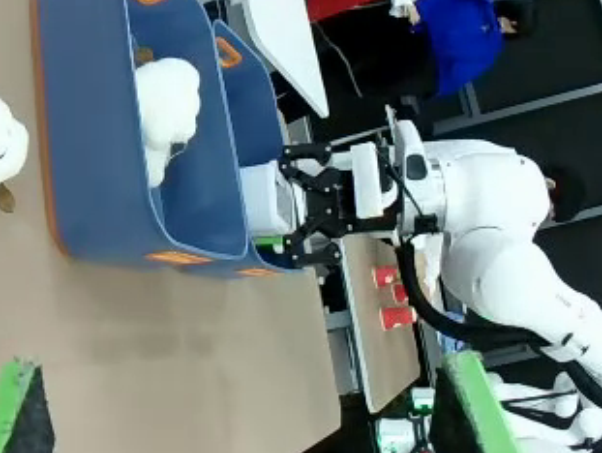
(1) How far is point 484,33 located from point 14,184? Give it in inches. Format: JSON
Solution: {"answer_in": 126.3}
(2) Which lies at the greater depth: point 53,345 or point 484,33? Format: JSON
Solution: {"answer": "point 484,33"}
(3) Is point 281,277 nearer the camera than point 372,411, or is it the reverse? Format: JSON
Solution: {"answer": "point 281,277"}
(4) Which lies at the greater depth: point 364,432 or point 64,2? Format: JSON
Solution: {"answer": "point 364,432"}
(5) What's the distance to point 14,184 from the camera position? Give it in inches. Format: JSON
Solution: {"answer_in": 19.3}
